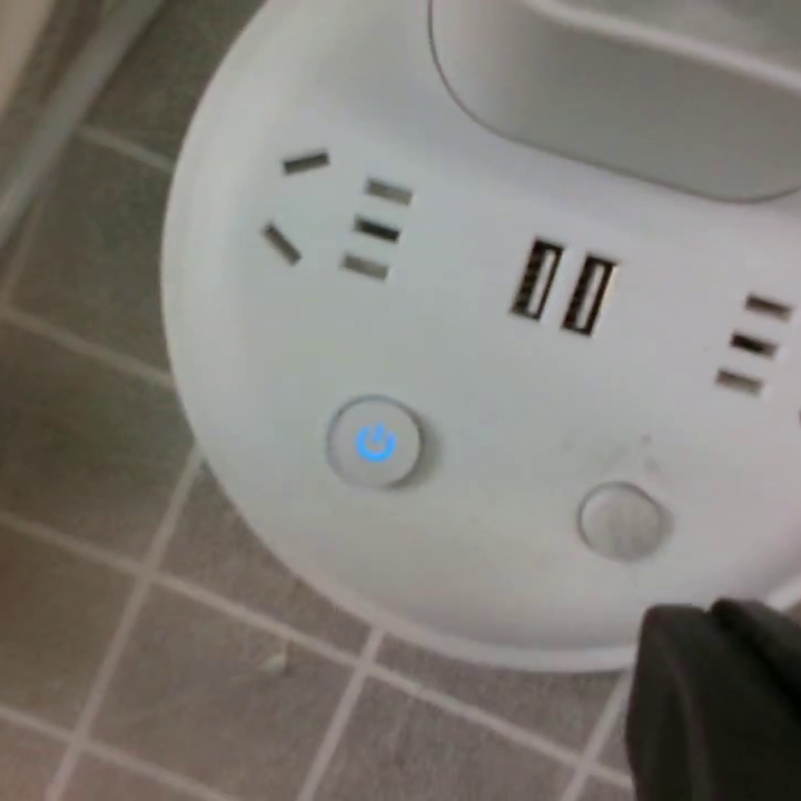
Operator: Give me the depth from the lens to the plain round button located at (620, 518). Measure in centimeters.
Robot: around 16.9 centimeters
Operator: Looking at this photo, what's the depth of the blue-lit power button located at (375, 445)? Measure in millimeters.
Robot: around 169 millimeters
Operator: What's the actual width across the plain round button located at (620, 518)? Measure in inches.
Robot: around 0.6 inches
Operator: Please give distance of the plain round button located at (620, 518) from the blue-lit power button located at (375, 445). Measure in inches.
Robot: around 1.7 inches
